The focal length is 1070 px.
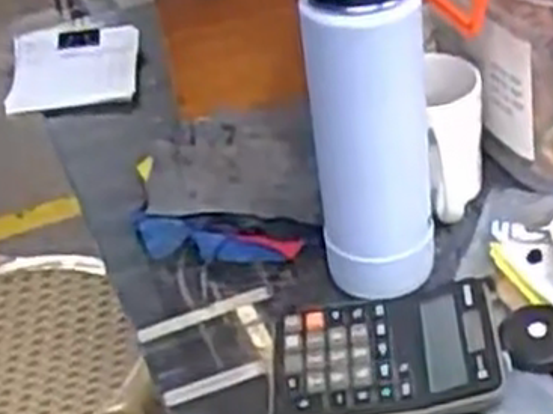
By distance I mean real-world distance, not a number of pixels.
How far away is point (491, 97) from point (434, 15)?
0.09 meters

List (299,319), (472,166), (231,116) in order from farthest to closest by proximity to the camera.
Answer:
(231,116), (472,166), (299,319)

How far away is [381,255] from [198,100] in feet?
0.91

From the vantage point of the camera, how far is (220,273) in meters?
0.80

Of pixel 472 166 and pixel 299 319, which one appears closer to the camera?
pixel 299 319

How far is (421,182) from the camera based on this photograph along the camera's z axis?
0.69 metres

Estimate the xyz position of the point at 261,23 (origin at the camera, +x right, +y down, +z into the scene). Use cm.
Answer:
(-1.1, -14.9, 88.4)

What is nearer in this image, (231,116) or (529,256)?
(529,256)

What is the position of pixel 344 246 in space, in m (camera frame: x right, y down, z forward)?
(0.047, 0.027, 0.730)

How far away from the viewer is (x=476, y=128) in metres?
0.78

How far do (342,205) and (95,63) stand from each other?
41.9cm

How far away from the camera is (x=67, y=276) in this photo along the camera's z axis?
1371mm

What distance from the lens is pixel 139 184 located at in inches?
34.55

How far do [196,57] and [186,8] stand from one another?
4.8cm

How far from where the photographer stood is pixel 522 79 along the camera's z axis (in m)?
0.75

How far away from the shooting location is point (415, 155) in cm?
68.4

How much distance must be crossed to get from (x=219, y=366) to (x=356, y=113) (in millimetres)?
190

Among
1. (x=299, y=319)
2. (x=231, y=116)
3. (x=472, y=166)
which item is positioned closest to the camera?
(x=299, y=319)

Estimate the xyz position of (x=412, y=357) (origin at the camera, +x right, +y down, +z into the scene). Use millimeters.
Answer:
(85, 95, 667)

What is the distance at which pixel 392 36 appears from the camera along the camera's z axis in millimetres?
621

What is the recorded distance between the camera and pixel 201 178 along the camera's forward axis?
859 millimetres

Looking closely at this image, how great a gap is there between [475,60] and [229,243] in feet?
0.80
